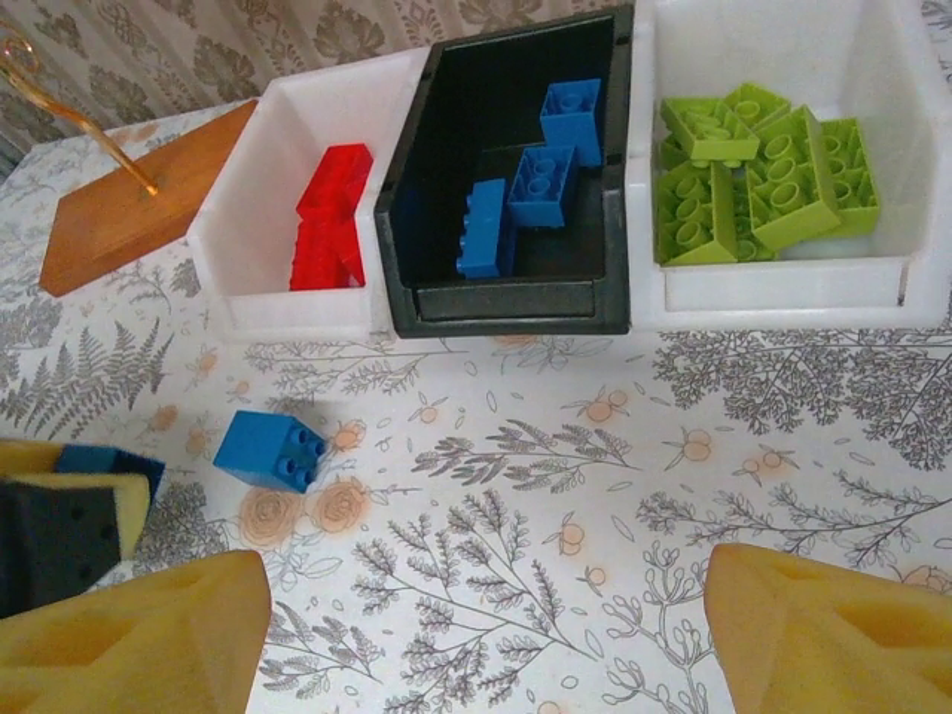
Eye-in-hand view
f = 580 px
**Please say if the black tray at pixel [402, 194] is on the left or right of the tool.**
Left.

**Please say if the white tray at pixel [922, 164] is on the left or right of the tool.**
Right.

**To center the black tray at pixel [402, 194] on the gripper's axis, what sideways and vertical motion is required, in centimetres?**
Left 3.9 cm, up 2.1 cm.

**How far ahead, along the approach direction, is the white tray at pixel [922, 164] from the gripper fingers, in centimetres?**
16.0 cm.

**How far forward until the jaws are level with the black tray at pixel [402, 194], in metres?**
0.235 m.

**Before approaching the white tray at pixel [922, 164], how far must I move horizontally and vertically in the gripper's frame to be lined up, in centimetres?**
Right 17.0 cm, up 4.5 cm.

